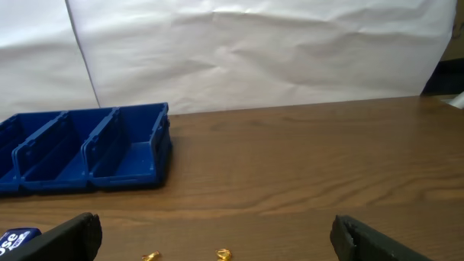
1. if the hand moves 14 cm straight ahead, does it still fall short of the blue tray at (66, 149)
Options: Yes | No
Yes
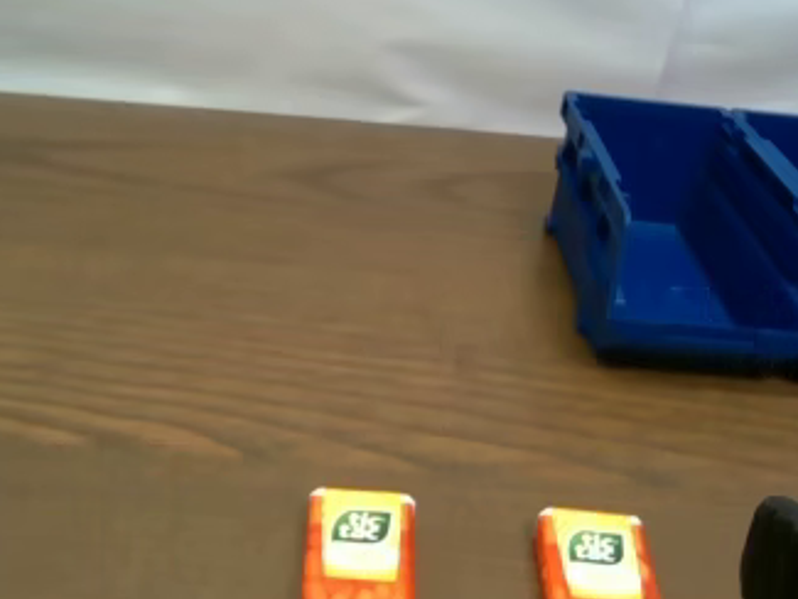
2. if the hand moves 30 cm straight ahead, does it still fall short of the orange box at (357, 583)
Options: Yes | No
No
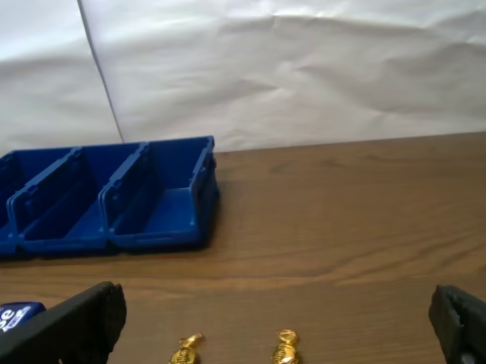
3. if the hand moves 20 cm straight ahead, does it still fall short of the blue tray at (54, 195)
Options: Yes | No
Yes
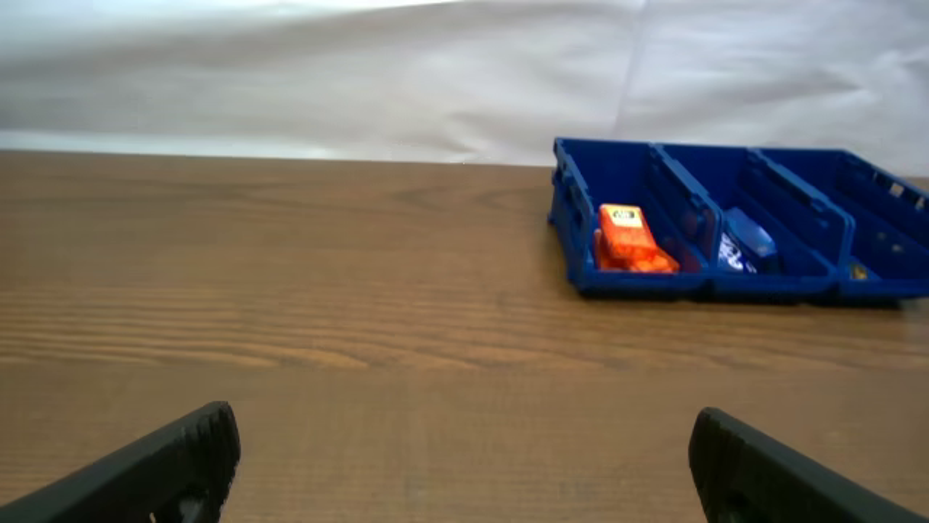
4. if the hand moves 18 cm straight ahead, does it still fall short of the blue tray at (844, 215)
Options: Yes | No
Yes
